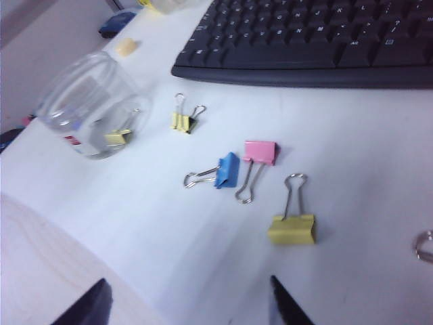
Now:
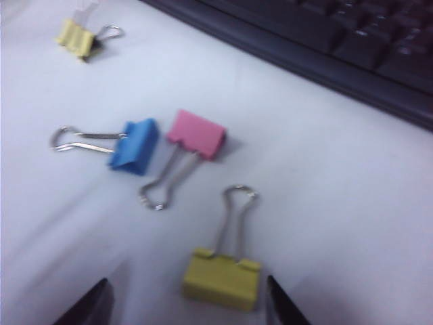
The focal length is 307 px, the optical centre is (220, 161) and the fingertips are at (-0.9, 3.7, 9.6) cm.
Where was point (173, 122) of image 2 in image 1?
[244, 150]
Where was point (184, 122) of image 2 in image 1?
[250, 147]
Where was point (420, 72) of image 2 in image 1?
[405, 52]
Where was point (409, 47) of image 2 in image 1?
[393, 37]
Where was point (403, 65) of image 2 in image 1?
[392, 52]
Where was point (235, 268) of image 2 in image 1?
[298, 220]
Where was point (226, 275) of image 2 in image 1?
[293, 226]
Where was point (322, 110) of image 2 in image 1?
[343, 106]
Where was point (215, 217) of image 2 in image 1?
[282, 196]
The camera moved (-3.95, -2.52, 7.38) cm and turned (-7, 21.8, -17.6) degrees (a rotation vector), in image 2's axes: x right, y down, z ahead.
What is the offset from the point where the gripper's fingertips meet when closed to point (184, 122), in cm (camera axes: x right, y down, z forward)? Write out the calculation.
In image 1: (250, 147)
Lens distortion: small
With the camera's turn undone = (250, 147) rotated by (7, -21.8, 17.6) degrees = (141, 100)
Shift in x = 141 - 184 = -43 px
Pixels from centre = 141 - 220 = -79 px
Depth = (focal length * move right - pixels from centre * move ahead) / shift = (307 * (-3.95) - (-79) * 7.38) / (-43) = (-1212.65 - (-583.02)) / (-43) = -629.63 / (-43) = 14.6 cm
Right of the camera = (x - centre x) * depth / focal length = (184 - 220) * 14.6 / 307 = -1.7 cm
Down from the camera = (y - centre y) * depth / focal length = (122 - 161) * 14.6 / 307 = -1.9 cm
From the fingertips = (right, down, depth) - fingertips = (-1.7, -1.9, 14.6) - (-0.9, 3.7, 9.6) = (-0.8, -5.6, 5.0) cm
Would the fingertips close on that exact spot? no
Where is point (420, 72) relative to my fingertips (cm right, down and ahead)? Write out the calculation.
In image 1: (405, 52)
Lens distortion: small
With the camera's turn undone = (405, 52) rotated by (7, -21.8, 17.6) degrees = (301, 67)
Shift in x = 301 - 420 = -119 px
Pixels from centre = 301 - 220 = 81 px
Depth = (focal length * move right - pixels from centre * move ahead) / shift = (307 * (-3.95) - 81 * 7.38) / (-119) = (-1212.65 - 597.78) / (-119) = -1810.43 / (-119) = 15.2 cm
Right of the camera = (x - centre x) * depth / focal length = (420 - 220) * 15.2 / 307 = 9.9 cm
Down from the camera = (y - centre y) * depth / focal length = (72 - 161) * 15.2 / 307 = -4.4 cm
From the fingertips = (right, down, depth) - fingertips = (9.9, -4.4, 15.2) - (-0.9, 3.7, 9.6) = (10.8, -8.1, 5.6) cm
Would the fingertips close on that exact spot? no
